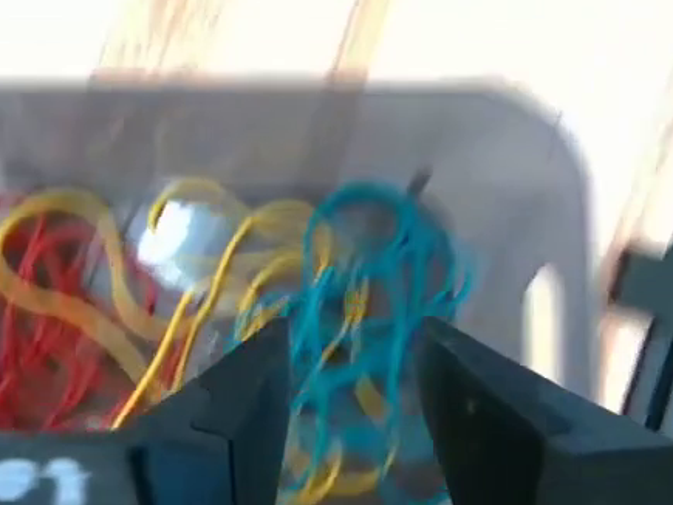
The estimated depth of the surface at (328,479) from the camera is 181 mm.
The surface at (386,0) appears at a camera distance of 196 mm.
The segment joining the surface at (228,281) and the surface at (632,59) has a length of 175 mm.
The distance between the lens and the surface at (672,51) is 195 mm.
The estimated depth of the surface at (632,59) from the camera is 195 mm.
As the crow flies, the surface at (672,51) to the surface at (477,191) is 92 mm.
